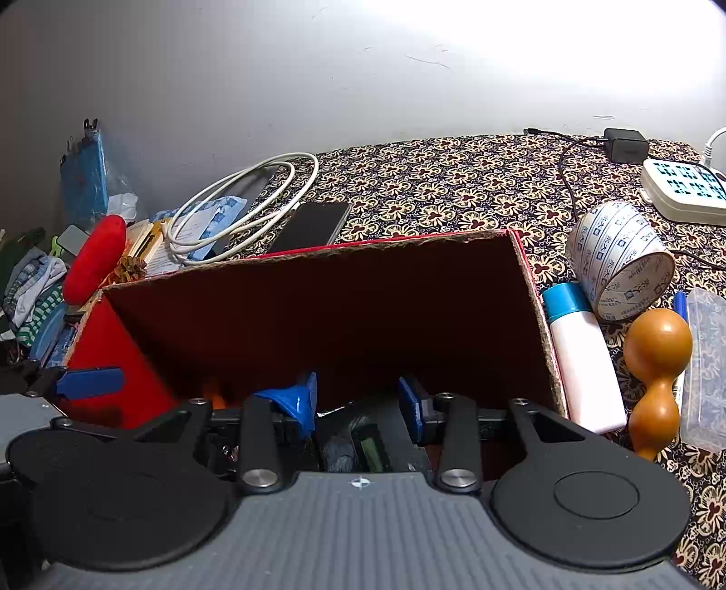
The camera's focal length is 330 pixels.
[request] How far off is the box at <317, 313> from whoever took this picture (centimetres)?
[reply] 18.6 centimetres.
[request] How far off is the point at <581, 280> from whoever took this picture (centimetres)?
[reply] 21.1 centimetres.
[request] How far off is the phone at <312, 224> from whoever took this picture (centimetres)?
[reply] 37.3 centimetres.
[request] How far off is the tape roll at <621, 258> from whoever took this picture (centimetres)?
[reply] 17.1 centimetres.
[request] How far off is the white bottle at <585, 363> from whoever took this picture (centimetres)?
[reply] 18.6 centimetres.
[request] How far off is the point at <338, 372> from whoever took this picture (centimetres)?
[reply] 22.4 centimetres.
